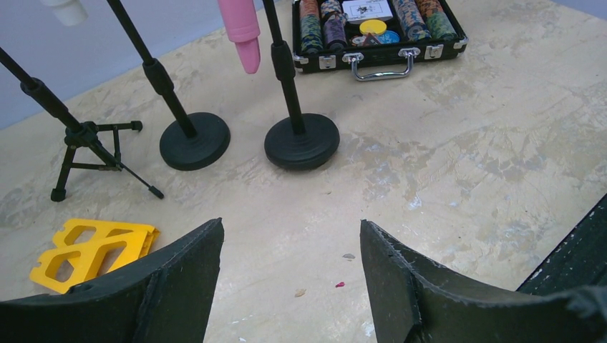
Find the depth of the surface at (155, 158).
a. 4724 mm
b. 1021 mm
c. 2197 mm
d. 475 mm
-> d
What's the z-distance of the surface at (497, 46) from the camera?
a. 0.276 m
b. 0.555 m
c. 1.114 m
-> b
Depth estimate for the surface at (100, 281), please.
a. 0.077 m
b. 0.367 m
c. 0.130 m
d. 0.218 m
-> a
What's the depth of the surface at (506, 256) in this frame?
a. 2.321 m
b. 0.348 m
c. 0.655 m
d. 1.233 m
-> b
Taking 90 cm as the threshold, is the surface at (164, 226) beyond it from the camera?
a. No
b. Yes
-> a
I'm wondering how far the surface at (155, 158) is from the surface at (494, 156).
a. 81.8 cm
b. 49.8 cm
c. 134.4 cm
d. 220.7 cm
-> b
